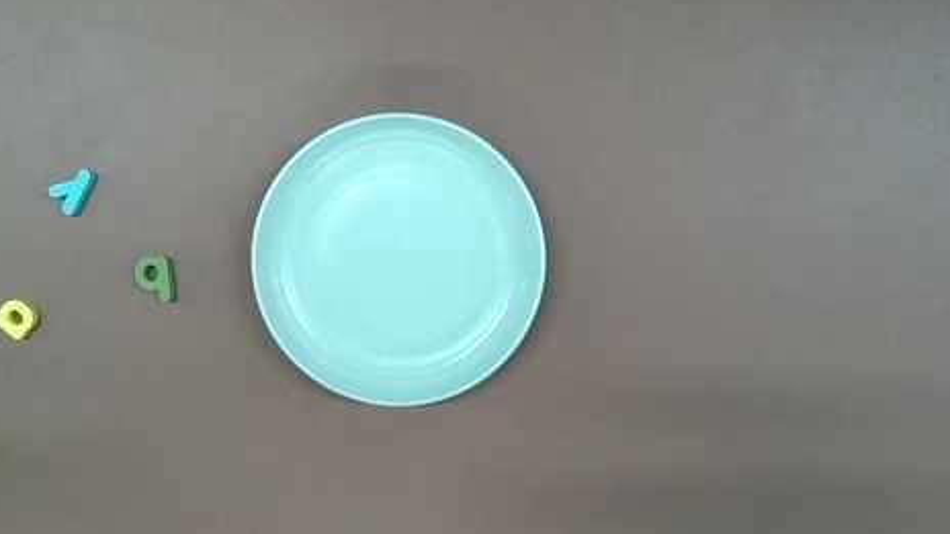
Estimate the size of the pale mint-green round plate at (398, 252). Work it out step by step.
Physical span ~ 20.1 cm
Opposite edges: (399, 113), (399, 406)
Apparent span = 406 - 113 = 293 px
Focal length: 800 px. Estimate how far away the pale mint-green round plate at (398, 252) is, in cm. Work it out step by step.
Distance from the camera = focal length * physical span / apparent span = 800 * 20.1 / 293 = 54.9 cm
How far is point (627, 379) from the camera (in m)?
0.571
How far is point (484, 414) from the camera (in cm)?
57.7
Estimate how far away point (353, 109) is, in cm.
54.9
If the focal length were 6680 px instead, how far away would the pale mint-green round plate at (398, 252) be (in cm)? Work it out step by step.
Distance from the camera = focal length * physical span / apparent span = 6680 * 20.1 / 293 = 458.3 cm
